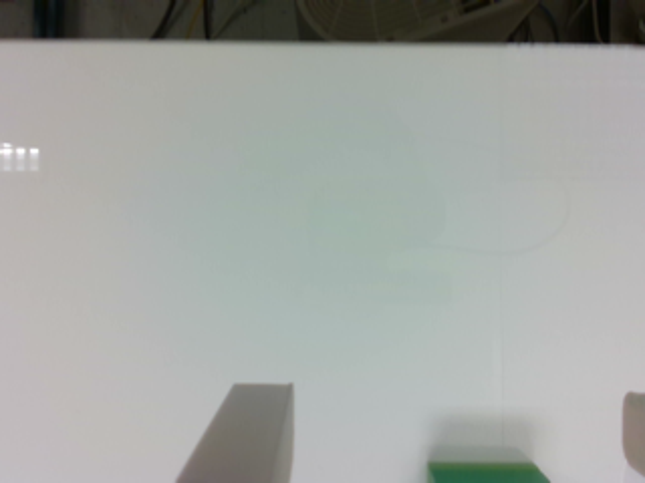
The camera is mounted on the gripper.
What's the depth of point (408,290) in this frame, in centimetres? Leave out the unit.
34.8
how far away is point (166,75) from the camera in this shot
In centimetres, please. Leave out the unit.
35.0
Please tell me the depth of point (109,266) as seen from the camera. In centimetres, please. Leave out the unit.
35.0
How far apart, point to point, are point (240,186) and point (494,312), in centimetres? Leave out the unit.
16.0
